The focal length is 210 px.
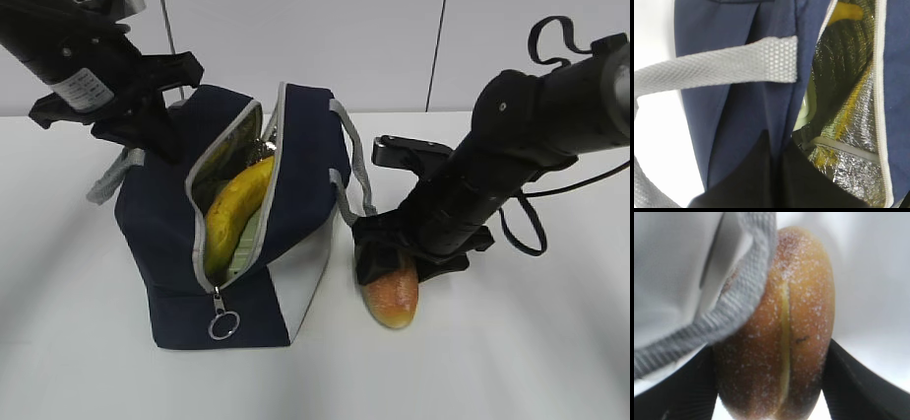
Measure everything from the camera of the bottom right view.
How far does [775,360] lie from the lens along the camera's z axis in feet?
0.289

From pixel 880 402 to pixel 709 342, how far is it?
0.075 metres

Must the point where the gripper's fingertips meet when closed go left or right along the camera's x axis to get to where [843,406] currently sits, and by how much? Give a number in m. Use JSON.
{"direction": "right", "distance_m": 0.030}

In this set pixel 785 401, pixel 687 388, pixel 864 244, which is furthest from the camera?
pixel 864 244

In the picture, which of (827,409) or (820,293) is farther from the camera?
(827,409)

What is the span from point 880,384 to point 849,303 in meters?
0.067

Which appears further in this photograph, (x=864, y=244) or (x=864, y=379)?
(x=864, y=244)

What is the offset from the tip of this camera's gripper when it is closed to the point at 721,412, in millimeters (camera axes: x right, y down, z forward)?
(-43, 63, 60)

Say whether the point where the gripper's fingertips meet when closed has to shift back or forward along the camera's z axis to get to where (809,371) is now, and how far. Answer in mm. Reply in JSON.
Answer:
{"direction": "back", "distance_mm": 30}

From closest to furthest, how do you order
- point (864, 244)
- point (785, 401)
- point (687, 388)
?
1. point (687, 388)
2. point (785, 401)
3. point (864, 244)

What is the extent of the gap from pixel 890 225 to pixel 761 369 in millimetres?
104

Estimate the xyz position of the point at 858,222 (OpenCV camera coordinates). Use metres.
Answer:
(0.049, -0.049, 0.123)

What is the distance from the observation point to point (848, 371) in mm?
84

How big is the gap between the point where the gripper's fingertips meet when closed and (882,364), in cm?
7.1

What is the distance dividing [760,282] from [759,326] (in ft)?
0.063

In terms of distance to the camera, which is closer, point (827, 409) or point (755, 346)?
point (755, 346)

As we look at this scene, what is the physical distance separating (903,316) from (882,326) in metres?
0.013

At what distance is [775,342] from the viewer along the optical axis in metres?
0.087

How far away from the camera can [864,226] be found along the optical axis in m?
0.122

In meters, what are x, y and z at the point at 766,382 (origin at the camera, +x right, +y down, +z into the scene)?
(-0.003, 0.031, 0.090)

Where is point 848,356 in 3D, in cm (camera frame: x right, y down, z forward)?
(3.4, 2.1, 9.5)

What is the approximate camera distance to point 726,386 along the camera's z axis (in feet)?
0.317

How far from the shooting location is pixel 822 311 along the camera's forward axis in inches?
3.52

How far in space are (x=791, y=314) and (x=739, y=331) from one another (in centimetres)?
2.3

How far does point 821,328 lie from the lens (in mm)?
89

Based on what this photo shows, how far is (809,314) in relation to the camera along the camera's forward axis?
0.087m

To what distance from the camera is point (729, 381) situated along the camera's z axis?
0.094m
